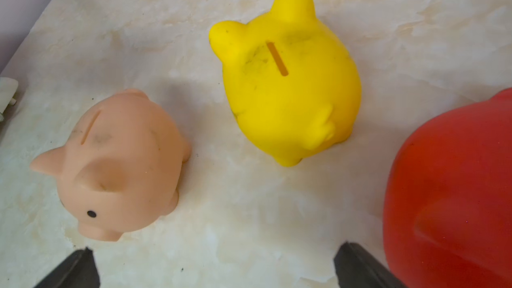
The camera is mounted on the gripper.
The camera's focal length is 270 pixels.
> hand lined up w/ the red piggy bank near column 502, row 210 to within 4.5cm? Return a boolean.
False
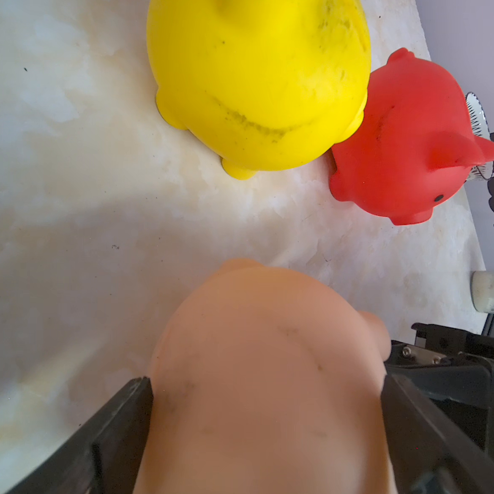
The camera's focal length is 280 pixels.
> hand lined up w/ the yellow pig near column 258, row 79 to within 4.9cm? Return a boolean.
False
